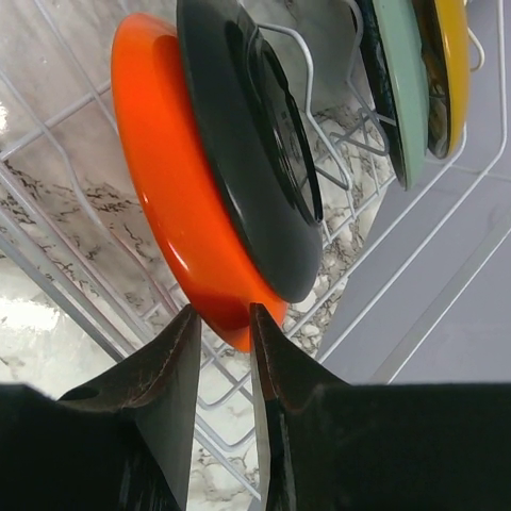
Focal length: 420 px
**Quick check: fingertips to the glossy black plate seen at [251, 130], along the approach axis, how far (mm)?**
47 millimeters ahead.

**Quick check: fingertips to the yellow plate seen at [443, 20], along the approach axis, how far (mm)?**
104 millimeters ahead.

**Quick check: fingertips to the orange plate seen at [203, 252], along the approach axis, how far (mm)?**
7 millimeters ahead.

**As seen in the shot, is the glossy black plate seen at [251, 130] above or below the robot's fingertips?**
The glossy black plate seen at [251, 130] appears above the robot's fingertips in the shot.

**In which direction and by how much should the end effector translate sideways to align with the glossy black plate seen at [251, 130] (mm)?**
About 10 millimeters right.

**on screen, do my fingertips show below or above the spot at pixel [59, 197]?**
The fingertips appear below the spot at pixel [59, 197] in the picture.

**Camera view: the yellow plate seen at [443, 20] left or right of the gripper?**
Right for the yellow plate seen at [443, 20].

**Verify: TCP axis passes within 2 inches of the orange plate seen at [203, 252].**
Yep.

